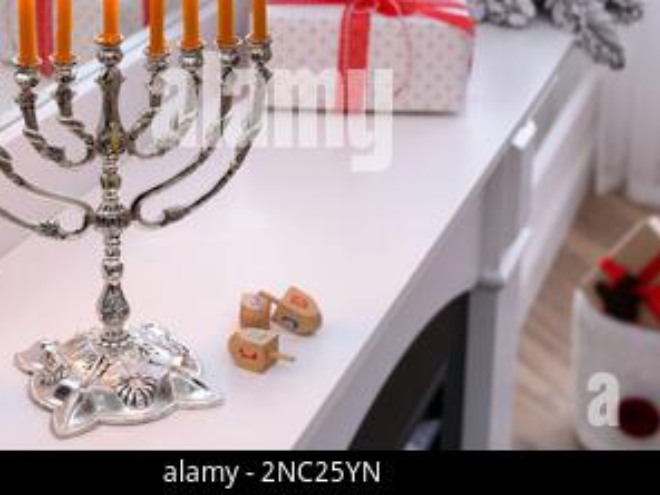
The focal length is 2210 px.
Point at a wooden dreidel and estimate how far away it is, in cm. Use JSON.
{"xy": [257, 351], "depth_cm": 153.8}
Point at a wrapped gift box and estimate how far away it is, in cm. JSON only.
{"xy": [369, 50], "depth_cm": 204.8}
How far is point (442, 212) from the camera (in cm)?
179.6
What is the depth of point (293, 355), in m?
1.561
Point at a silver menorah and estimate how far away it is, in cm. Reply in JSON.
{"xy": [112, 346], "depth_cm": 153.4}
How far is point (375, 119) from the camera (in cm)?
203.0
